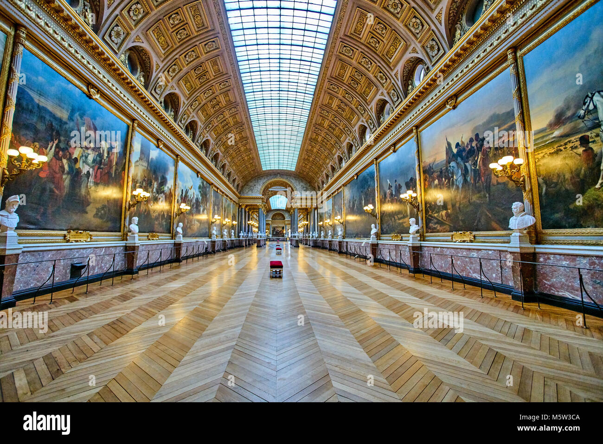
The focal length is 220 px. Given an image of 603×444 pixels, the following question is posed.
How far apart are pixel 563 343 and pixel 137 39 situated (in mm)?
16507

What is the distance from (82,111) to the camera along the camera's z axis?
25.7 ft

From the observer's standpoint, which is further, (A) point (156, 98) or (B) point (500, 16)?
(A) point (156, 98)

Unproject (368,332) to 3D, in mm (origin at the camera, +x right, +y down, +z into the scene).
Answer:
(1102, 1828, 3639)

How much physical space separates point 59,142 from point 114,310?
5.97 meters

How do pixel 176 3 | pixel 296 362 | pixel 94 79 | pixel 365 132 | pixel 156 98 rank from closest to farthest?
1. pixel 296 362
2. pixel 94 79
3. pixel 176 3
4. pixel 156 98
5. pixel 365 132

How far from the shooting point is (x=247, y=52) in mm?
15906

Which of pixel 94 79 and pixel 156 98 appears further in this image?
pixel 156 98

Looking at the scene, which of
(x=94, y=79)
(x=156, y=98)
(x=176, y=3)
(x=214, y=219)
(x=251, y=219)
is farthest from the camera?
(x=251, y=219)

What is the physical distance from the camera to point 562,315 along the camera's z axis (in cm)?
463

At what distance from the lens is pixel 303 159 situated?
1304 inches

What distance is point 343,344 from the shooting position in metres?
3.22

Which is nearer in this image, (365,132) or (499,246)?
(499,246)

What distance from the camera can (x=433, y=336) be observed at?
3.51 m

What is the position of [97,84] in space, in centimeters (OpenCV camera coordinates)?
(-776, -524, 837)

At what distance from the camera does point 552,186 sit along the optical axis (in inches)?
219

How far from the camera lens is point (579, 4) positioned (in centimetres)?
521

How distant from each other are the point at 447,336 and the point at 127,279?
10.7 m

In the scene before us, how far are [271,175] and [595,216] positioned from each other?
38.5 m

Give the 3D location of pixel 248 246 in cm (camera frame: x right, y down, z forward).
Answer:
(-941, 436, 3894)

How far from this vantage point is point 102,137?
8.72m

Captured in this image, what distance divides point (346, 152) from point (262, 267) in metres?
15.5

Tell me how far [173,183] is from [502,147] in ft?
55.9
